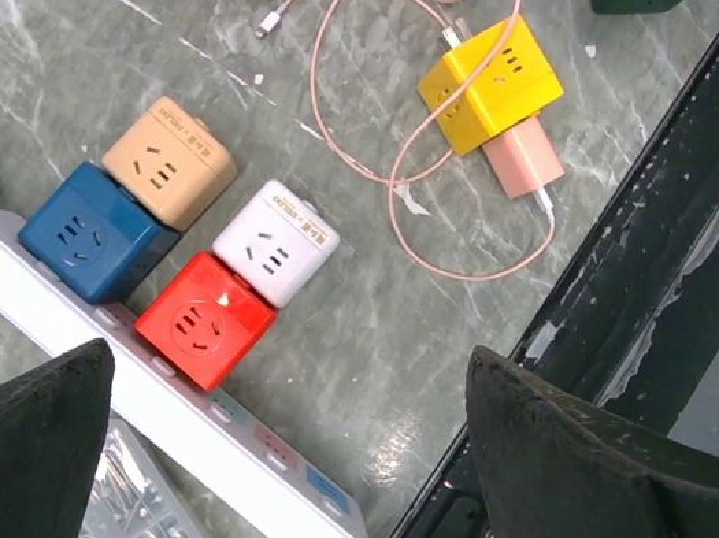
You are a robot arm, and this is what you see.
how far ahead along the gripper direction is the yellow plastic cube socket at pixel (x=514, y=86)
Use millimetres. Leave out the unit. 242
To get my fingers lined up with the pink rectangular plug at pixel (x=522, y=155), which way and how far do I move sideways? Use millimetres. right 135
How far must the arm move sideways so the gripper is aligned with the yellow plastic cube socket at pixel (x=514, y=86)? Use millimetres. right 126
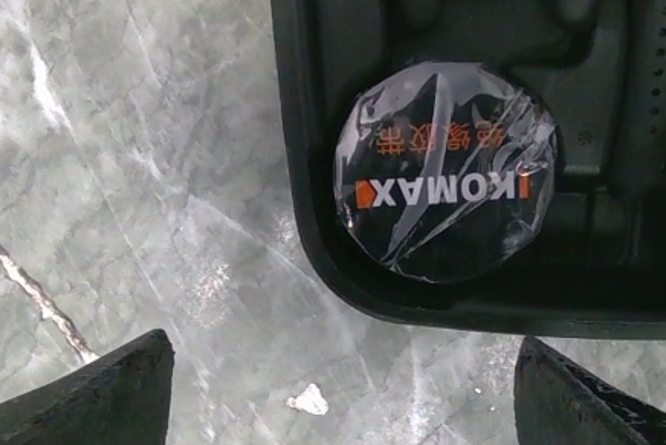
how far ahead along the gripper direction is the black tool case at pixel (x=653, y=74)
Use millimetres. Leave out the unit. 54
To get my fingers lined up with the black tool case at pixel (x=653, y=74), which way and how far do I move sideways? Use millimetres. right 73
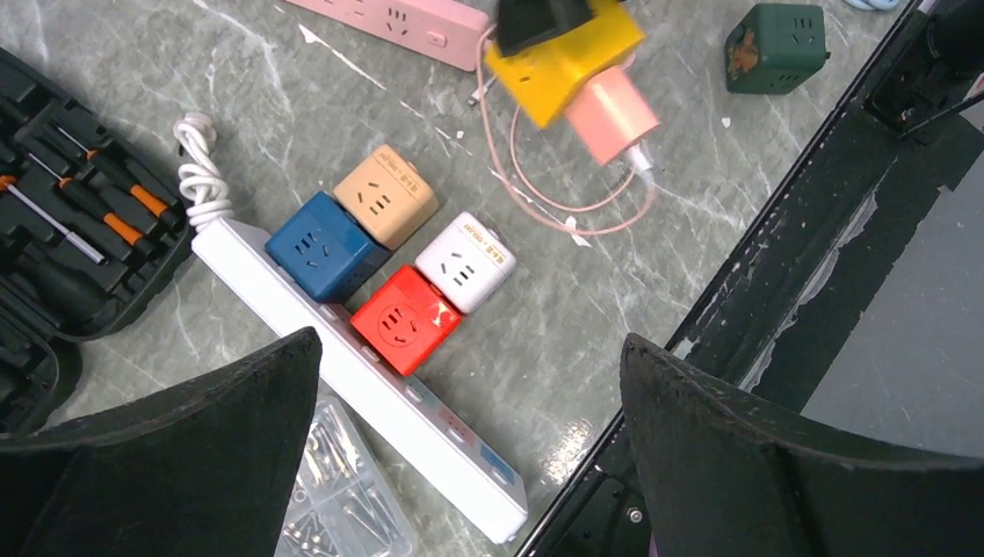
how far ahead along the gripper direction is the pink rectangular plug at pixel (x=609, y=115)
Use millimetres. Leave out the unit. 168
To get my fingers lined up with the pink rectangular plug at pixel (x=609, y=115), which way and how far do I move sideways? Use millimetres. right 71
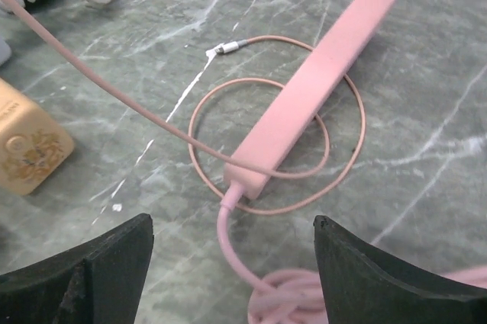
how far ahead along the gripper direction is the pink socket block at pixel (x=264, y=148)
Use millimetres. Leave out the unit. 73
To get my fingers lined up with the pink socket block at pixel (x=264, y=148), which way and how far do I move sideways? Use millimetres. right 18
